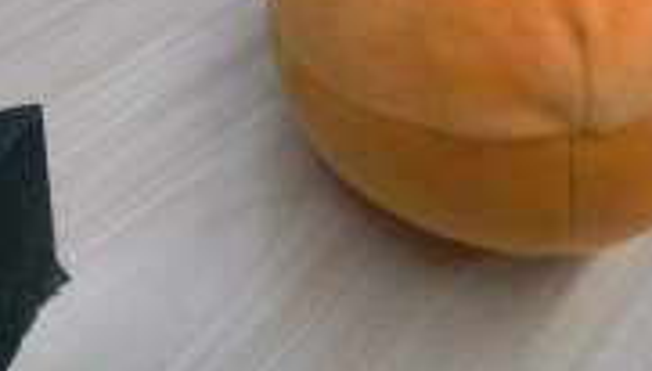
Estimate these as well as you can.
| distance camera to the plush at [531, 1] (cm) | 14.1 |
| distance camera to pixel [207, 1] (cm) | 27.9 |
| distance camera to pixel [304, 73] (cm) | 17.5 |
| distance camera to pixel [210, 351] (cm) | 19.8 |
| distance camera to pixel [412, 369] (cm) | 19.9 |
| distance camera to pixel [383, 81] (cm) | 15.8 |
